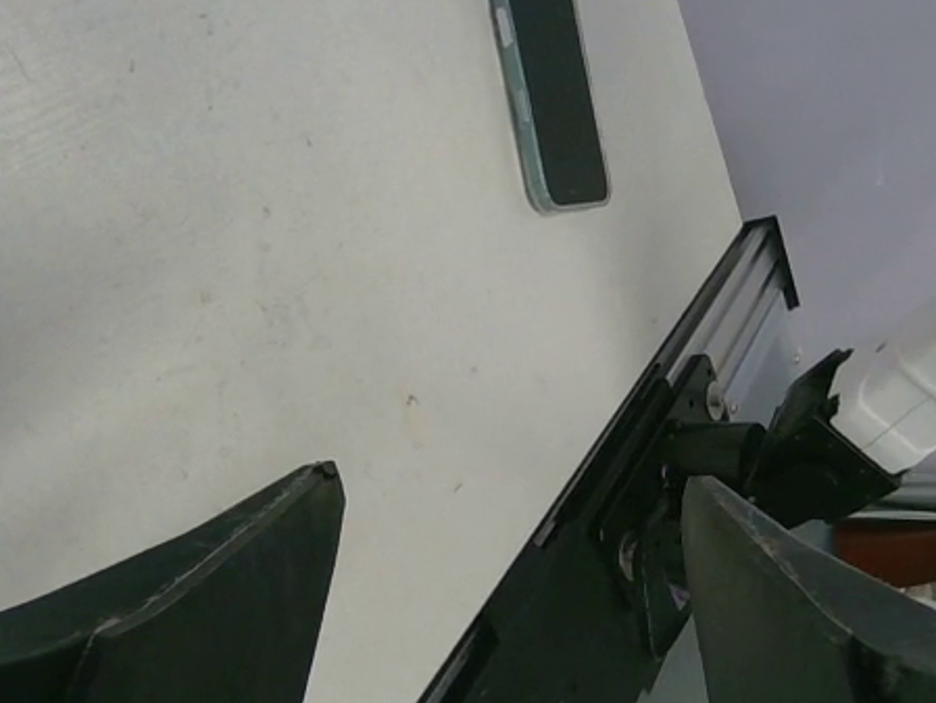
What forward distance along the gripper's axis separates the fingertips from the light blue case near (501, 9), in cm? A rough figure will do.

Still 34 cm.

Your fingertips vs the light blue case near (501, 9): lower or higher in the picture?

In the picture, the fingertips appear lower than the light blue case near (501, 9).

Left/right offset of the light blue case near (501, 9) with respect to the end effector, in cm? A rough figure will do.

That's 2 cm to the left.

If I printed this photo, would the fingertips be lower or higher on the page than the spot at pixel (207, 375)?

The fingertips are lower in the photo.

